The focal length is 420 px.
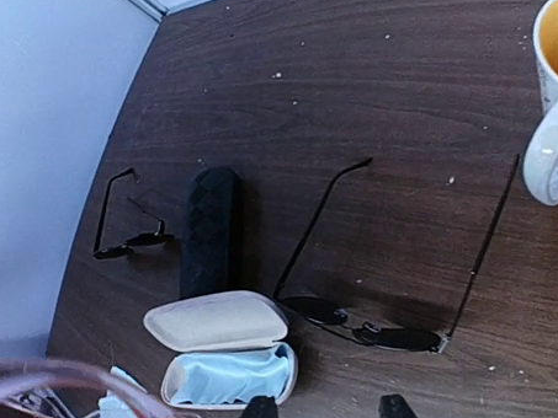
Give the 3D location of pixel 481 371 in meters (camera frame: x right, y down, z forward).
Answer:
(0.142, 0.119, 0.260)

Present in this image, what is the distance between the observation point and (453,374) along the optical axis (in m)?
0.271

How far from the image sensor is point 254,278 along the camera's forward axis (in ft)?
1.330

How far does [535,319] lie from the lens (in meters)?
0.248

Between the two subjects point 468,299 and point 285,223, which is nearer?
point 468,299

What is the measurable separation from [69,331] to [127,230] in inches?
8.14

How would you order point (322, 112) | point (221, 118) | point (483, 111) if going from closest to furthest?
point (483, 111)
point (322, 112)
point (221, 118)

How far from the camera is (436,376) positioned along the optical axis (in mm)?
278

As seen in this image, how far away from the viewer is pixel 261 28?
528 mm

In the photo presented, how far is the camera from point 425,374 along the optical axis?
11.18 inches

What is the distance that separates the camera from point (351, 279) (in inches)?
13.56

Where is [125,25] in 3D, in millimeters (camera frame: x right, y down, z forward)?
(-311, -357, 734)

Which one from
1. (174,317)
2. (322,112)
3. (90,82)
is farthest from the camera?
(90,82)

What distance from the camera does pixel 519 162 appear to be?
0.939 feet

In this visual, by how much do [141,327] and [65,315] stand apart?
220 millimetres

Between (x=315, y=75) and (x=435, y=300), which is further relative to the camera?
(x=315, y=75)

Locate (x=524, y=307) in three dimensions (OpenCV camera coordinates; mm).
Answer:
(172, 73, 255)

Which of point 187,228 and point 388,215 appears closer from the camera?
point 388,215

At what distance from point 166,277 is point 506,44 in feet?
1.449

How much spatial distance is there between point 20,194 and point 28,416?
0.570 metres

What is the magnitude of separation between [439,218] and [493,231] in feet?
0.151

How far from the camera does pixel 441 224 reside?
312 millimetres

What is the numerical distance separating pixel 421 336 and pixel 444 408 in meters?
0.059
